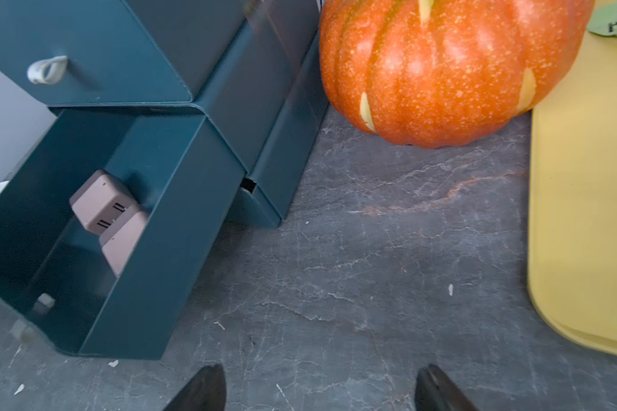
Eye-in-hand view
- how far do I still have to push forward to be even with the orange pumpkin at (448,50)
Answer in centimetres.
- About 16.8 centimetres.
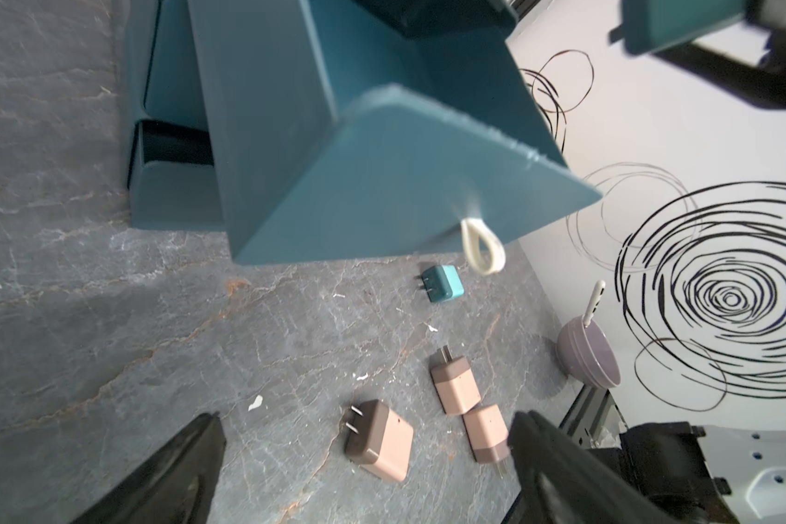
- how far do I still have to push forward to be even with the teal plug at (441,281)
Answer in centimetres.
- About 26.7 centimetres.
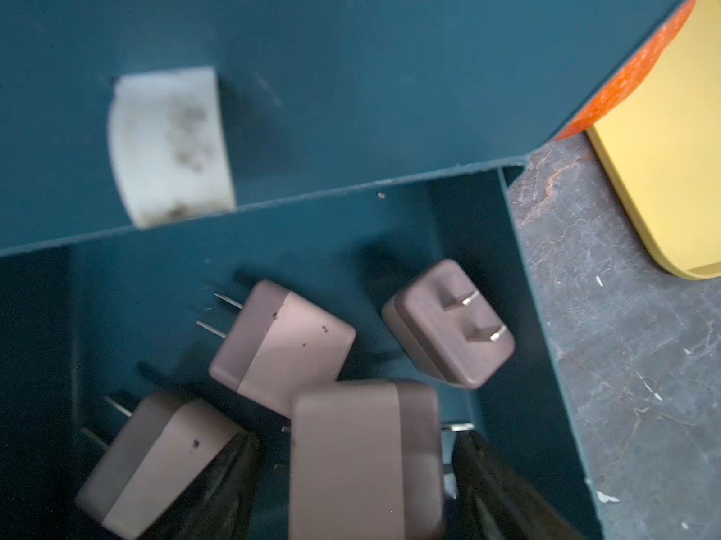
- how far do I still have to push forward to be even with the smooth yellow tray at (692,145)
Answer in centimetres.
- About 26.3 centimetres.
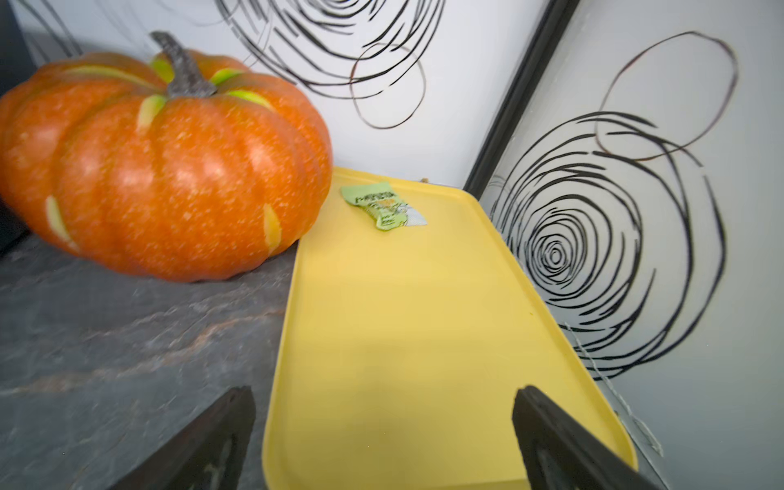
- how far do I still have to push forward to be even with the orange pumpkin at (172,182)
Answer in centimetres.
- About 9.3 centimetres.
